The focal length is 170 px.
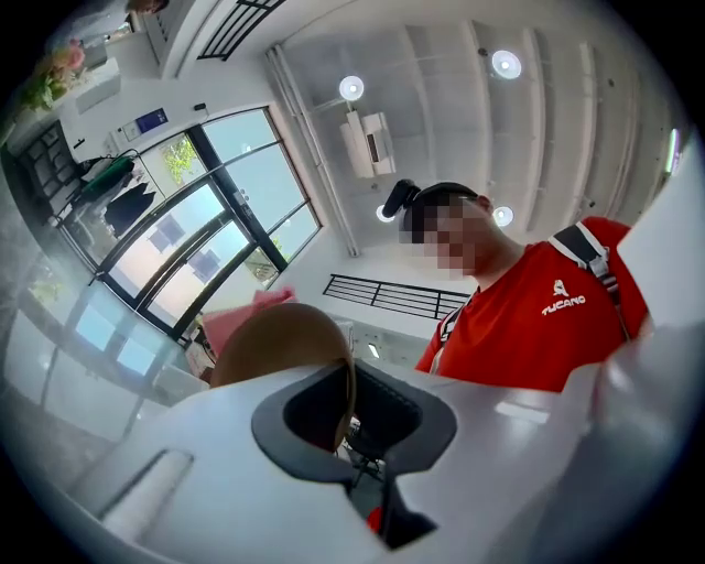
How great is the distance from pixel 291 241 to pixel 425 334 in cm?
382.2

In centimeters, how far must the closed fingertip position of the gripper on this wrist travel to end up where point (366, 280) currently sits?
467.1

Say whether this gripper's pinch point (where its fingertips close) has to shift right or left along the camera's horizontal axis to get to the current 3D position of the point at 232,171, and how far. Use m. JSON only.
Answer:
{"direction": "left", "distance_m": 2.221}

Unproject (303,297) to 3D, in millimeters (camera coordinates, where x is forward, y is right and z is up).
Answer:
(4428, -1202, -529)

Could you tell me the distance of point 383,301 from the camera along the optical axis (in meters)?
4.133

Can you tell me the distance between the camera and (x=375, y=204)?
501.9 centimetres

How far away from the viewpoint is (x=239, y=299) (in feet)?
10.191

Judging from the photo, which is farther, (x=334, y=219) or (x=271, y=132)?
(x=334, y=219)

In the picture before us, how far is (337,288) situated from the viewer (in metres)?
4.947

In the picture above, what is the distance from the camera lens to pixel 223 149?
2.203 metres

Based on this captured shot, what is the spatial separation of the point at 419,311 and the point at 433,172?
3748 mm

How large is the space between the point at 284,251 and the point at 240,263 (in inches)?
46.62

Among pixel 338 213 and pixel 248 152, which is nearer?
pixel 248 152

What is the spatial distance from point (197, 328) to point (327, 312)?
293.6cm

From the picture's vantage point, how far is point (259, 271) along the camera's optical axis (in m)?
3.441

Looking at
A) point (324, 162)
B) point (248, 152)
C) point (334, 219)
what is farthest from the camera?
point (334, 219)

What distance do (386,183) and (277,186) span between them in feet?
9.836

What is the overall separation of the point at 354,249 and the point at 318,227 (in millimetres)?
1454

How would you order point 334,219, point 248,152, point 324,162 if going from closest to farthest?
point 248,152 → point 324,162 → point 334,219

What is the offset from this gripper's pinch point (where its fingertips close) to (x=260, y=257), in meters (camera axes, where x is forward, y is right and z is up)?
(3.310, -1.928, 0.524)

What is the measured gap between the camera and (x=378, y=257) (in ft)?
17.494

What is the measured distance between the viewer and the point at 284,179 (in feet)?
11.789

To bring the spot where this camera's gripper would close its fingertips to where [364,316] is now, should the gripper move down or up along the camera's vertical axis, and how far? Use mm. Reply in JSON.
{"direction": "down", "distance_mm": 866}

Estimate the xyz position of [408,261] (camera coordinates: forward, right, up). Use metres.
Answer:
(4.739, 1.778, 0.500)

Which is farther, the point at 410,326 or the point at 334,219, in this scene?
the point at 334,219

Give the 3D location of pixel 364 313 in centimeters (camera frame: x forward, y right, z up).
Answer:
(399.1, 39.5, -85.0)

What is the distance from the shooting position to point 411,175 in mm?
4144
